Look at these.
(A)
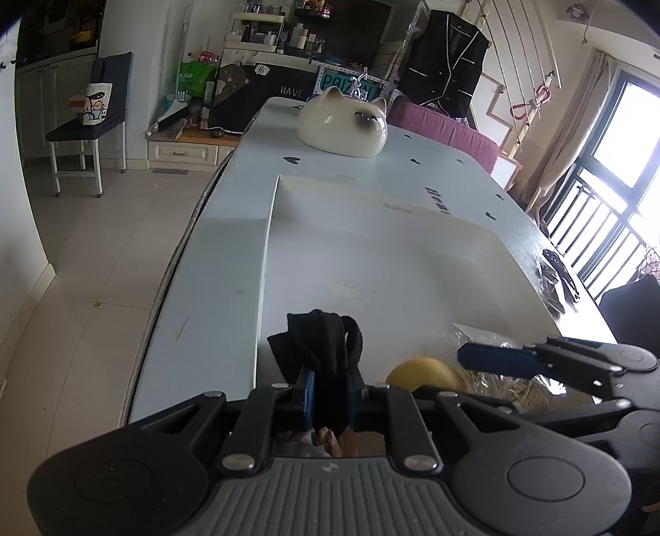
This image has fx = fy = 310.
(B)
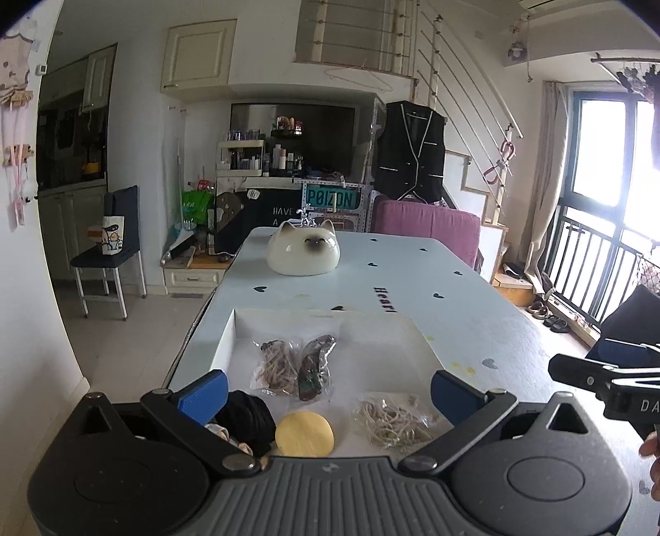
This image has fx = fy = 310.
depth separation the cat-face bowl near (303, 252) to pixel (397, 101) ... 93.0 cm
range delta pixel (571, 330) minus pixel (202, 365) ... 166.2 cm
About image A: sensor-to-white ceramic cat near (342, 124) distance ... 46.7 cm
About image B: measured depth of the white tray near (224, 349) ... 37.8 cm
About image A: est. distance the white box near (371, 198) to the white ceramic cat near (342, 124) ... 25.8 cm
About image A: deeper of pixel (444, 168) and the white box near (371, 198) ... pixel (444, 168)
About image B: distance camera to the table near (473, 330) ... 54.4 cm
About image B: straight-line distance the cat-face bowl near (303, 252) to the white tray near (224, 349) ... 35.2 cm
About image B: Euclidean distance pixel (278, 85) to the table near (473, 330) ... 182.0 cm
